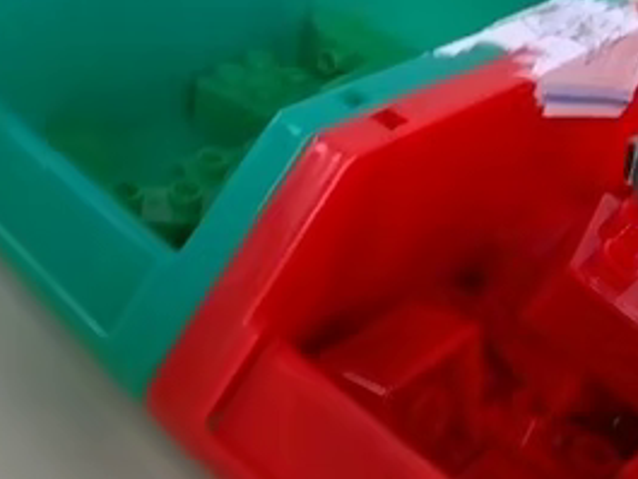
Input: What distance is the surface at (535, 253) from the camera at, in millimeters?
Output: roughly 236 millimeters
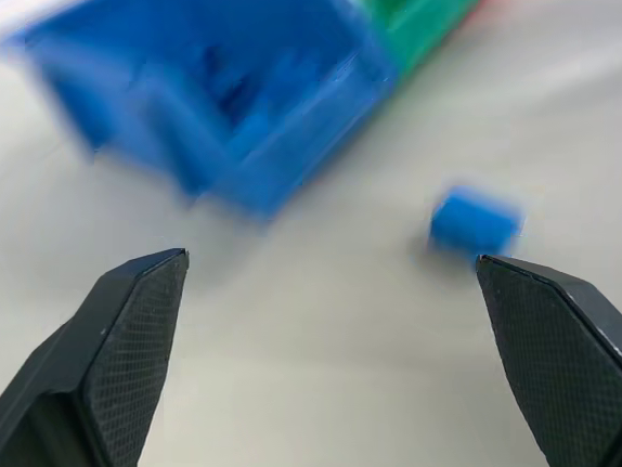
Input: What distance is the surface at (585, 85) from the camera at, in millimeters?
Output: roughly 242 millimeters
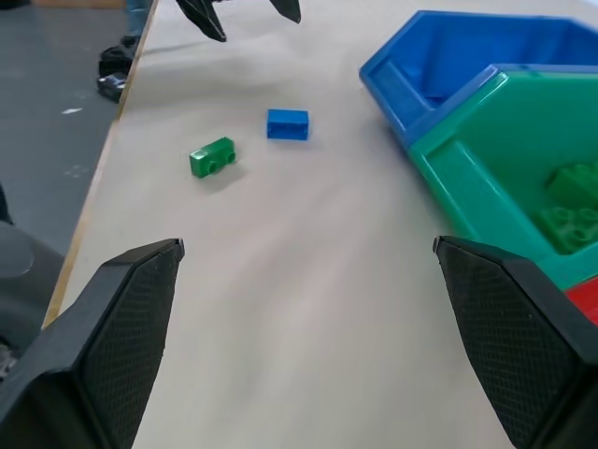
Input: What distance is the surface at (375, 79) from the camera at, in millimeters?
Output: roughly 287 millimeters
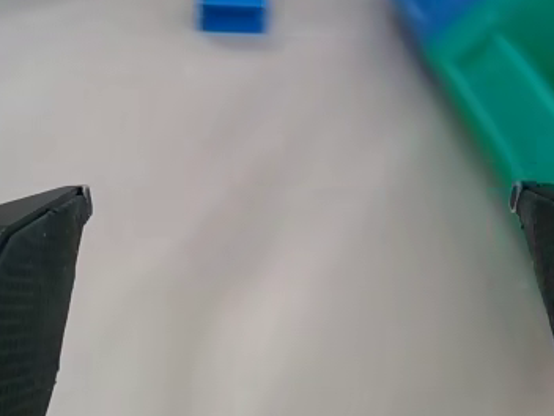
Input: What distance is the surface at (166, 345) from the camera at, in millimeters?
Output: roughly 171 millimeters
